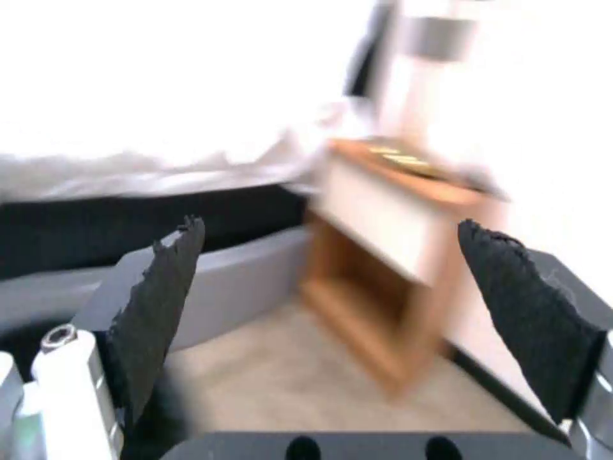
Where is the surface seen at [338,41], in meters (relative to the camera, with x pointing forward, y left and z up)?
(1.039, -0.106, 0.481)

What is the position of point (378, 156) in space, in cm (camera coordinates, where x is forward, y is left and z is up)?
(83.5, -19.5, 15.1)

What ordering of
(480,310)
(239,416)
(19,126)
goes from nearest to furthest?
(19,126), (239,416), (480,310)

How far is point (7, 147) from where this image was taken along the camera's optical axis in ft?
1.580

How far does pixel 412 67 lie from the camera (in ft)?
3.470

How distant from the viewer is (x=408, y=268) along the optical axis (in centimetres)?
75.5

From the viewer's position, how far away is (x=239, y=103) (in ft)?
2.285

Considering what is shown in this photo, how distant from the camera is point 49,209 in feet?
1.904

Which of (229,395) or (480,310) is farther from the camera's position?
(480,310)

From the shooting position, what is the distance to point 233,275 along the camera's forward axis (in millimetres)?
851

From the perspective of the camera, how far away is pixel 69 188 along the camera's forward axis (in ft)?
1.869

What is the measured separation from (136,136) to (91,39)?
139mm

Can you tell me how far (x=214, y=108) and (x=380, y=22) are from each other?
2.357 ft

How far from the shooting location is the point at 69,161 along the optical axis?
546 mm

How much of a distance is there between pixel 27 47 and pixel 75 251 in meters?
0.293

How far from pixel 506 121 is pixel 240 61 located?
29.10 inches

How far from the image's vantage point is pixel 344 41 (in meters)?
1.047

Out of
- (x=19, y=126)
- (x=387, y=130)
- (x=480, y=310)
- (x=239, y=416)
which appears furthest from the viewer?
(x=387, y=130)

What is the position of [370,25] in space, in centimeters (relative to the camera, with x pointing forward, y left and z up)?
(108.8, -22.6, 54.5)

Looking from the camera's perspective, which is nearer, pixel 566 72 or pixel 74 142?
pixel 74 142

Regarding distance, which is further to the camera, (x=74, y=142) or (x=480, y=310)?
(x=480, y=310)

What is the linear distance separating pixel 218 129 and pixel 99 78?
232mm

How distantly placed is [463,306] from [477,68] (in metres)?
0.548
